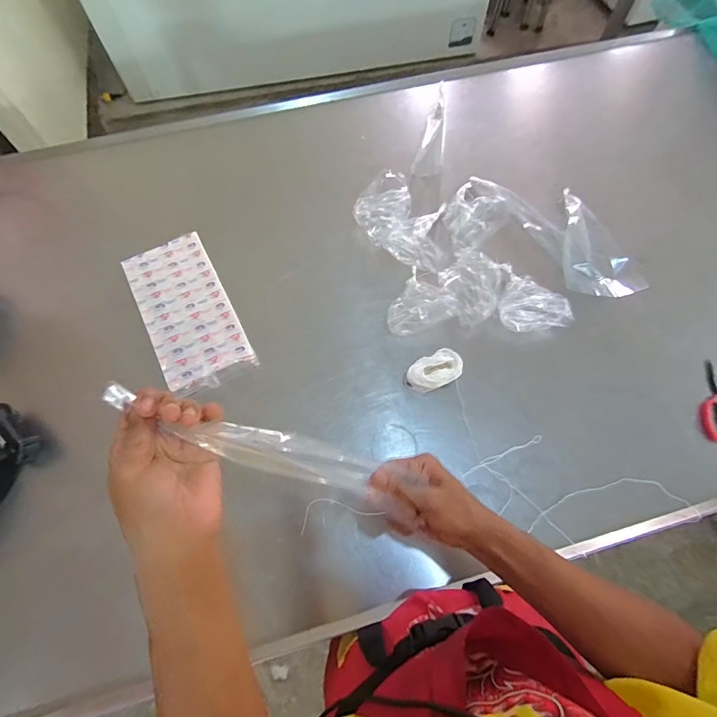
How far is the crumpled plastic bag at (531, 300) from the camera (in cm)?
73.5
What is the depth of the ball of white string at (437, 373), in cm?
68.4
